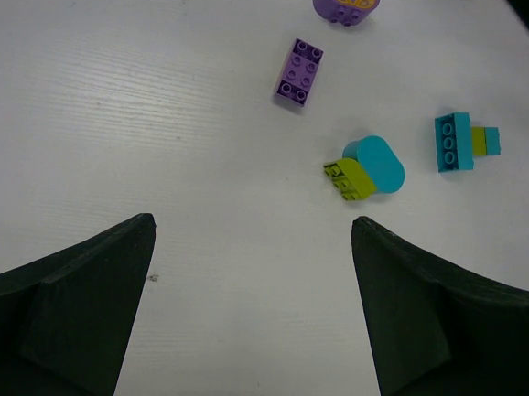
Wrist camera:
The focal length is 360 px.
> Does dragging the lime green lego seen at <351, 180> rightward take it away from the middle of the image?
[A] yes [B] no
[A] yes
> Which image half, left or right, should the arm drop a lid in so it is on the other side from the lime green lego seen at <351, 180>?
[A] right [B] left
[B] left
